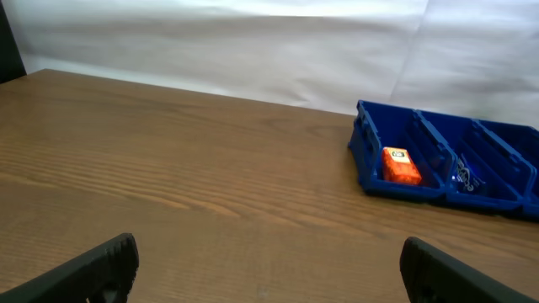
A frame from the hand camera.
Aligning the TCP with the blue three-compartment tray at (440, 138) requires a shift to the right.
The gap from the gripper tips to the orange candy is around 0.328 metres.
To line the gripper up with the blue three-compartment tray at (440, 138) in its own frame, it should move 0.226 metres to the right and 0.076 metres down.
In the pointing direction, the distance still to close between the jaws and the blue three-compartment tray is 0.287 metres.
